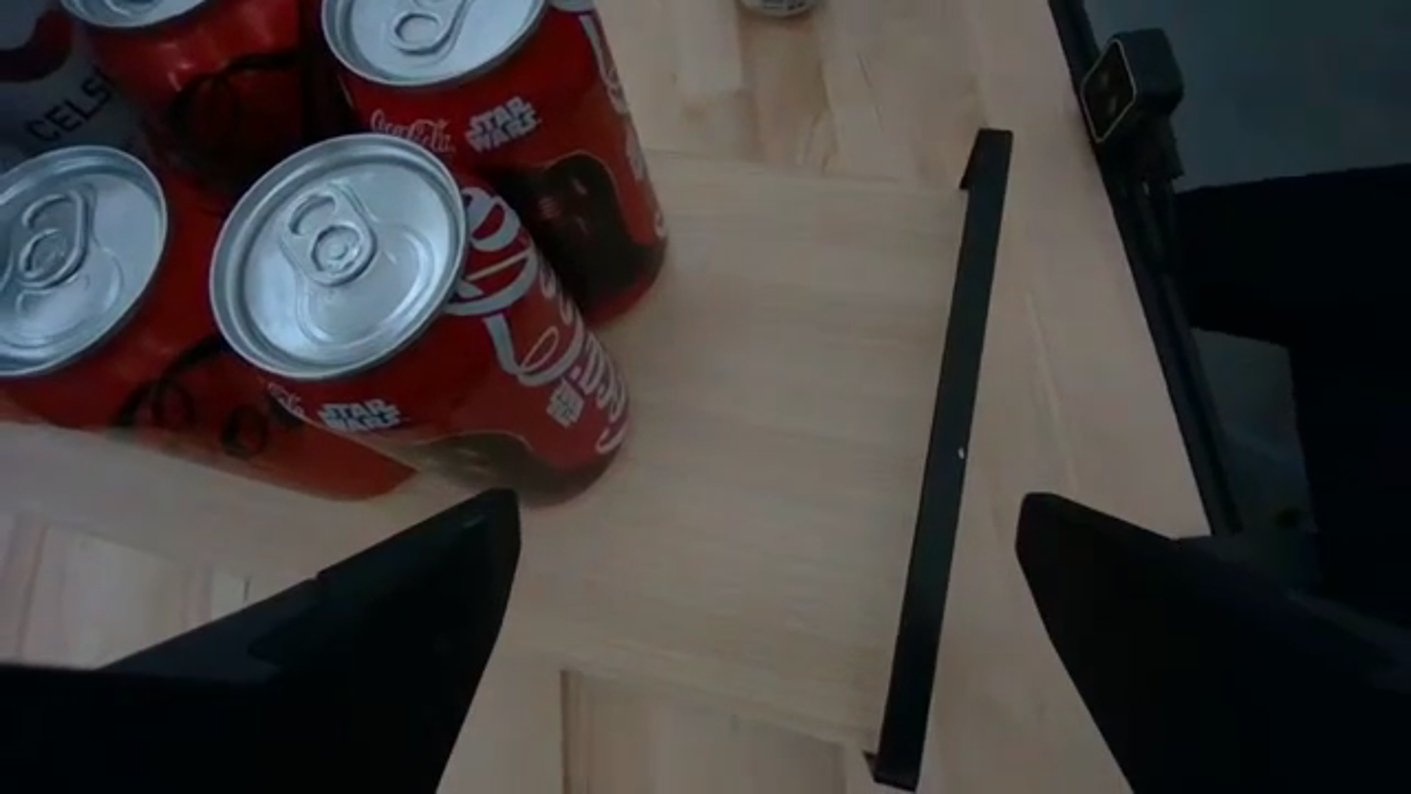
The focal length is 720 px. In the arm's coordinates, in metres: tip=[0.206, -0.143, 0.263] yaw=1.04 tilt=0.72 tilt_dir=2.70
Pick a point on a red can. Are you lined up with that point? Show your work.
Red can: pixel (217, 62)
Where the gripper would land if lowered straight down: (774, 606)
Gap right in the image ≈ -0.135 m
Gap up in the image ≈ 0.121 m
Image right, in the arm's axes = (cos(yaw), sin(yaw)) = (cos(1.04), sin(1.04)) = (0.506, 0.862)
Image up, in the arm's axes = (-sin(yaw), cos(yaw)) = (-0.862, 0.506)
Move = gap right * image right + gap up * image up = -0.135 * (0.506, 0.862) + 0.121 * (-0.862, 0.506) = (-0.173, -0.055) m
Goal = tip + move = (0.206, -0.143) + (-0.173, -0.055) = (0.033, -0.198) m
Length of the move = sqrt((-0.173)^2 + (-0.055)^2) = 0.182 m
Lined up (within 0.02 m)? 0.182 >= 0.02, so no
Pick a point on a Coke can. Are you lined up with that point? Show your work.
Coke can: pixel (120, 367)
Where the gripper would land if lowered straight down: (774, 606)
Gap right in the image ≈ -0.134 m
Gap up in the image ≈ 0.039 m
Image right, in the arm's axes = (cos(yaw), sin(yaw)) = (cos(1.04), sin(1.04)) = (0.506, 0.862)
Image up, in the arm's axes = (-sin(yaw), cos(yaw)) = (-0.862, 0.506)
Move = gap right * image right + gap up * image up = -0.134 * (0.506, 0.862) + 0.039 * (-0.862, 0.506) = (-0.101, -0.096) m
Goal = tip + move = (0.206, -0.143) + (-0.101, -0.096) = (0.105, -0.239) m
Length of the move = sqrt((-0.101)^2 + (-0.096)^2) = 0.139 m
Lined up (within 0.02 m)? 0.139 >= 0.02, so no
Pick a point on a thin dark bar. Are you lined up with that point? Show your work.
Thin dark bar: pixel (986, 173)
Where the gripper would land if lowered straight down: (774, 606)
Gap right in the image ≈ 0.073 m
Gap up in the image ≈ 0.132 m
Image right, in the arm's axes = (cos(yaw), sin(yaw)) = (cos(1.04), sin(1.04)) = (0.506, 0.862)
Image up, in the arm's axes = (-sin(yaw), cos(yaw)) = (-0.862, 0.506)
Move = gap right * image right + gap up * image up = 0.073 * (0.506, 0.862) + 0.132 * (-0.862, 0.506) = (-0.077, 0.130) m
Goal = tip + move = (0.206, -0.143) + (-0.077, 0.130) = (0.129, -0.013) m
Length of the move = sqrt((-0.077)^2 + 0.130^2) = 0.151 m
Lined up (within 0.02 m)? 0.151 >= 0.02, so no
